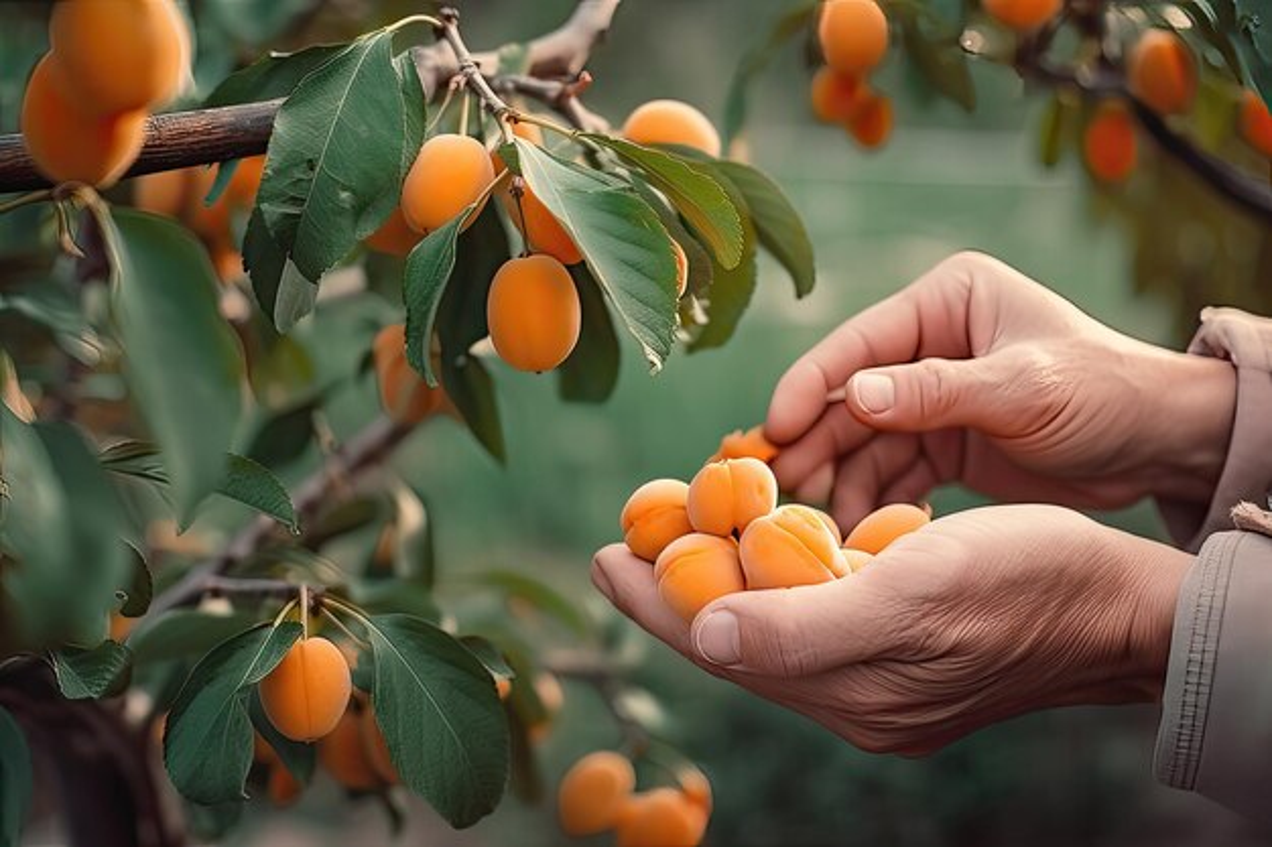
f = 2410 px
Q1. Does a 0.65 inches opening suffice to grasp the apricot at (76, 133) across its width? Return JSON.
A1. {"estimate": false}

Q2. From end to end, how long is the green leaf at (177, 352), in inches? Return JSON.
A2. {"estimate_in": 3.3}

